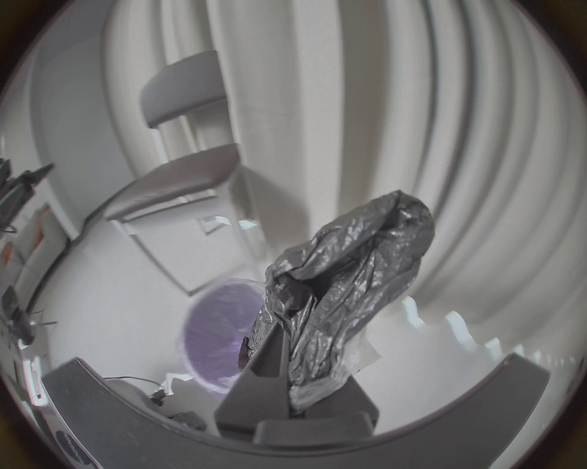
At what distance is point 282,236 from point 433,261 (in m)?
0.433

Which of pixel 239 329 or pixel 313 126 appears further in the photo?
pixel 239 329

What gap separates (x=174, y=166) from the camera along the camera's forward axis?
393 millimetres

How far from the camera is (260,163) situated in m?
0.366

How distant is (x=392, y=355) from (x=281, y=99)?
740 mm

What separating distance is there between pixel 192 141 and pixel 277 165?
22.30 inches

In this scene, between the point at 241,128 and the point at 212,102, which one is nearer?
the point at 241,128

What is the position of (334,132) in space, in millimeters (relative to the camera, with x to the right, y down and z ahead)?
(67, -167, 226)

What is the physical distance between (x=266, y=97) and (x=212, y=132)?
1.337 ft

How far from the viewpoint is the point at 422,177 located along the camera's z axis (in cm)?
18.5

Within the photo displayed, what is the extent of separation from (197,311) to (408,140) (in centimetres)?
49.5

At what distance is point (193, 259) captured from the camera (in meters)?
0.708

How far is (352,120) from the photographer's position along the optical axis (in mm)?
205

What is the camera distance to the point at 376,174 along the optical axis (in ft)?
0.979

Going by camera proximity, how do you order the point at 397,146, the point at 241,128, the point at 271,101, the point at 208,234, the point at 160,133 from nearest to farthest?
the point at 397,146 → the point at 271,101 → the point at 241,128 → the point at 160,133 → the point at 208,234

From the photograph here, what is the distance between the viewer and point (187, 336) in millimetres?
254

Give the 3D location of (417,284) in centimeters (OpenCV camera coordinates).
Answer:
(28.8, 11.4, 29.7)

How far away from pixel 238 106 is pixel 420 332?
82.8cm

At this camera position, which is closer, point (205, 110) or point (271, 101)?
point (271, 101)

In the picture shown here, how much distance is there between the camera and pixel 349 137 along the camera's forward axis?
0.733 feet

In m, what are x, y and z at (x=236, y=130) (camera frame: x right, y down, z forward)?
(-0.127, -0.235, 0.306)

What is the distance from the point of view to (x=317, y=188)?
36.1 centimetres

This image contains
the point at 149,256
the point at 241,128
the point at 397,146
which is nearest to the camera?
the point at 397,146
